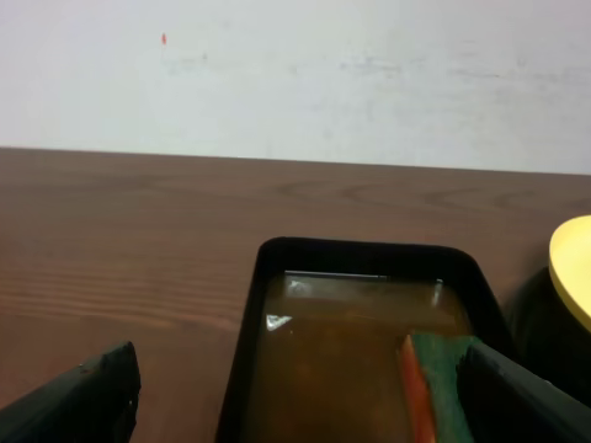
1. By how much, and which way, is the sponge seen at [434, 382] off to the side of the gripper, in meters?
0.083 meters to the right
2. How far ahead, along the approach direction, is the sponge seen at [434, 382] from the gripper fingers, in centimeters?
10.7 centimeters
